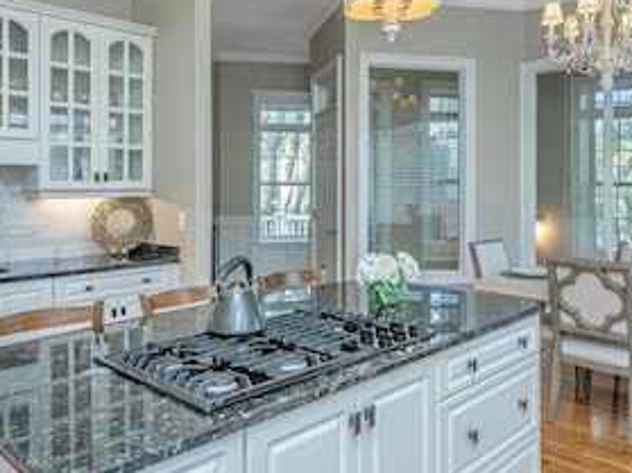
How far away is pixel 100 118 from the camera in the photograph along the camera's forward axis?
3713mm

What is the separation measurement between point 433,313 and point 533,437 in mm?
739

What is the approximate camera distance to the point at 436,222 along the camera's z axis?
528cm

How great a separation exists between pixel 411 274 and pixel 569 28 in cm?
205

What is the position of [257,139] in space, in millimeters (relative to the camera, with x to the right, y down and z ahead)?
(-668, -1122, 6793)

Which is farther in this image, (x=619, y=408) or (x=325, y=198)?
(x=325, y=198)

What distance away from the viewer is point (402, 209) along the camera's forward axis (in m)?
5.19

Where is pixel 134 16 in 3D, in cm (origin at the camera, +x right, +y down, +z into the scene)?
(-126, -153, 408)

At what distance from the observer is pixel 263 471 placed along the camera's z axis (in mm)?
1447

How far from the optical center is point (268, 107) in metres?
6.80

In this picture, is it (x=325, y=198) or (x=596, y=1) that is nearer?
(x=596, y=1)

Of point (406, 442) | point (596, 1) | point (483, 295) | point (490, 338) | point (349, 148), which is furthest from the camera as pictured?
point (349, 148)

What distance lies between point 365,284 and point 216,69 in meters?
5.17

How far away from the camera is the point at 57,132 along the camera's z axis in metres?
3.56

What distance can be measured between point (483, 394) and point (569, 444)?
4.90ft

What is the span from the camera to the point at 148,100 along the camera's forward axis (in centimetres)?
396

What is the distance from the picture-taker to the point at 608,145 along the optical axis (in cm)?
501

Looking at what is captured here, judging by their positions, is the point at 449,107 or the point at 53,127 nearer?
the point at 53,127

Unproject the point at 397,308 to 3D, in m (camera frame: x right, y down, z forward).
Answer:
(0.29, 0.25, 2.25)

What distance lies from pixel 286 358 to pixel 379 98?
3.71 m

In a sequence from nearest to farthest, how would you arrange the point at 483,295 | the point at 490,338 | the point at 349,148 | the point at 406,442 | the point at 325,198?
1. the point at 406,442
2. the point at 490,338
3. the point at 483,295
4. the point at 349,148
5. the point at 325,198

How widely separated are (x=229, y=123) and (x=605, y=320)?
14.9ft

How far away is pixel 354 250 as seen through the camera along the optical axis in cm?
496
